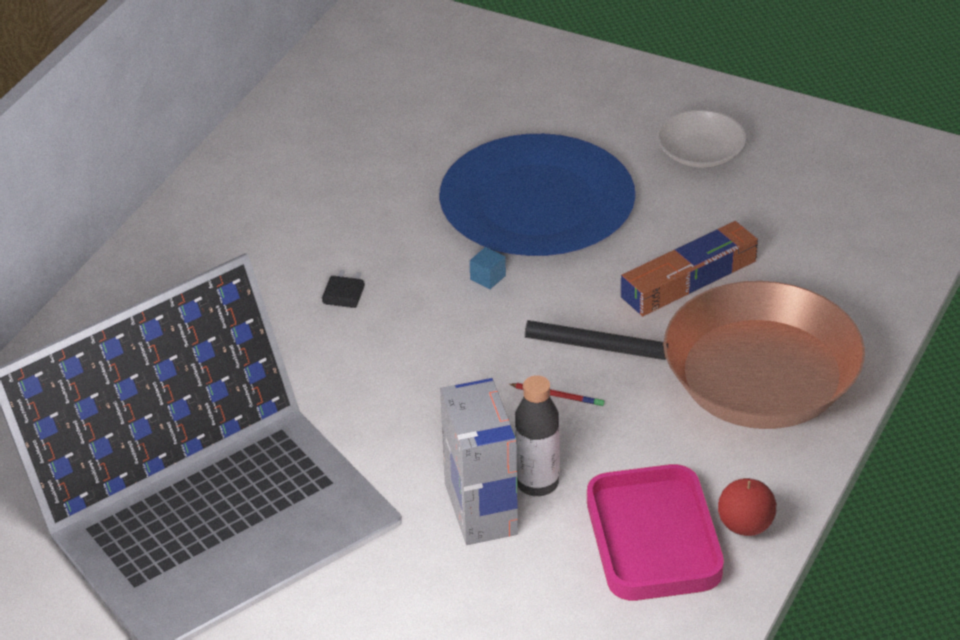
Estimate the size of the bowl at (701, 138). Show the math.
True span ~ 11.8 cm
Edge pixels: (657, 138), (745, 138)
Apparent span = 745 - 657 = 88 px
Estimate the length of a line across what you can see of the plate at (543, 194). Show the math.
True span ~ 25.8 cm
Edge pixels: (439, 194), (635, 194)
Apparent span = 635 - 439 = 196 px
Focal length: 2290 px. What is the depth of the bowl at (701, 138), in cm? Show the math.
Depth = focal length * true span / apparent span = 2290 * 11.8 / 88 = 307.1 cm
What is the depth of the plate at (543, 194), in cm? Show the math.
Depth = focal length * true span / apparent span = 2290 * 25.8 / 196 = 301.4 cm
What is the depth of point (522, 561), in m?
2.549
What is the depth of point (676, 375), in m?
2.703
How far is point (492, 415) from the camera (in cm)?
250.2
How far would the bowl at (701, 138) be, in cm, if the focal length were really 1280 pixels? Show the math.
Depth = focal length * true span / apparent span = 1280 * 11.8 / 88 = 171.6 cm
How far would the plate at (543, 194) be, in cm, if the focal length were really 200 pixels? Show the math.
Depth = focal length * true span / apparent span = 200 * 25.8 / 196 = 26.3 cm
